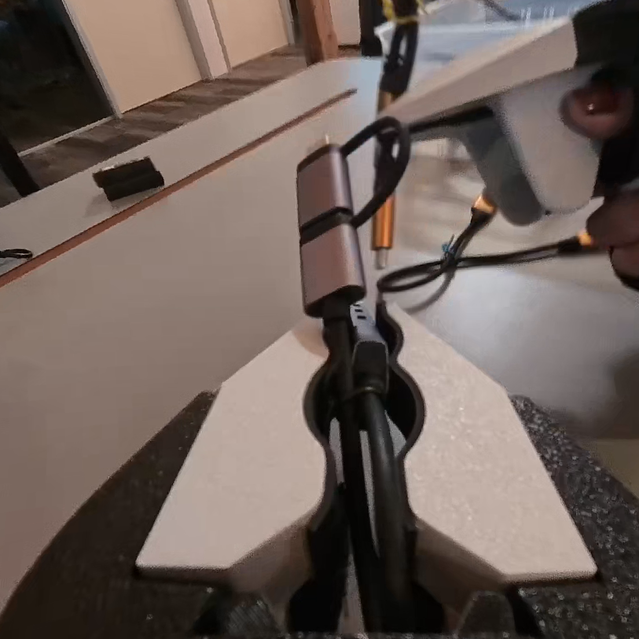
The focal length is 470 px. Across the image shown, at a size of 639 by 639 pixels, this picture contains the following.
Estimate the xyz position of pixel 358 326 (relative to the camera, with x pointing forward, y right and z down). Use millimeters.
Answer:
(119, 11, 3)

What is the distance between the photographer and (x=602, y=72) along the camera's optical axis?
0.501 feet

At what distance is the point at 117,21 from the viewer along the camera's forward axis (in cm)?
380.3

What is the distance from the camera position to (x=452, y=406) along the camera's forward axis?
0.089 metres

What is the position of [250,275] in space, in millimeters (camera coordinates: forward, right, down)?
(336, -44, -28)

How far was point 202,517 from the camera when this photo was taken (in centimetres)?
7.0

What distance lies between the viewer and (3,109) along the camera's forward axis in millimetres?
3455

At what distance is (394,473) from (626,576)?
3.6 cm

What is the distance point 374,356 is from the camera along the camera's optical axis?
104 mm

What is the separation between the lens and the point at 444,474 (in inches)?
2.92

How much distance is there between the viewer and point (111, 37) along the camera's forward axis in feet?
12.493

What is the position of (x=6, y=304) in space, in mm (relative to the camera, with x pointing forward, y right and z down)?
(374, -228, -8)

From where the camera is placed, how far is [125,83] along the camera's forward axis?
3.958 metres
